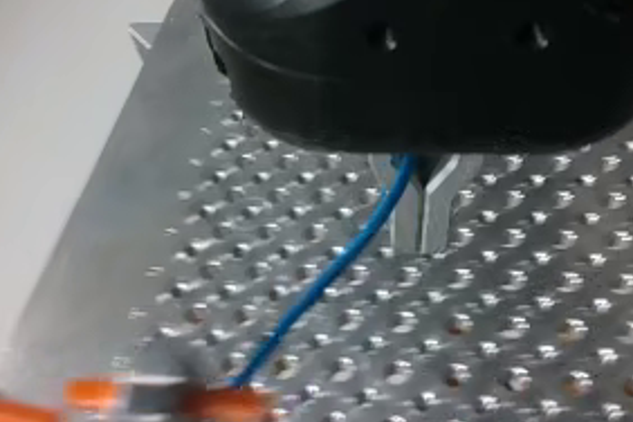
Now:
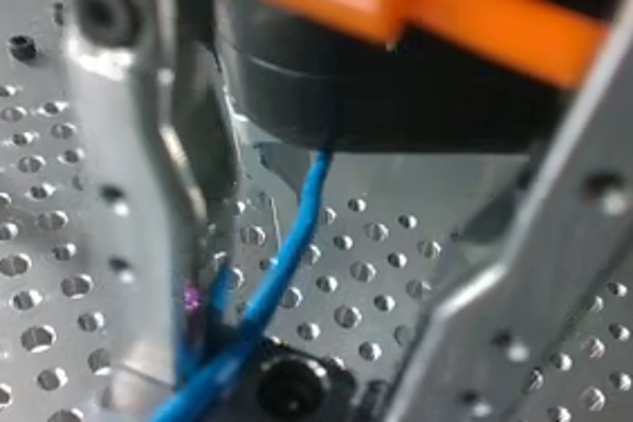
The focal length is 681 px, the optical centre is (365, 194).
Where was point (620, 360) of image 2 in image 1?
out of view
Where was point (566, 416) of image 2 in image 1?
out of view
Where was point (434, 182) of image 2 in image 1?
out of view
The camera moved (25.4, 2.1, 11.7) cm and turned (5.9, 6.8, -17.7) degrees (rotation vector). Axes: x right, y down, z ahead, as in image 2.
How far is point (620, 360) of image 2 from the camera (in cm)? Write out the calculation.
Same point in image 1: out of view, so can't triangulate
Estimated depth ≈ 22.7 cm
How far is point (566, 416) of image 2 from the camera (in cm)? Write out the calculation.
Same point in image 1: out of view, so can't triangulate
Estimated depth ≈ 20.9 cm
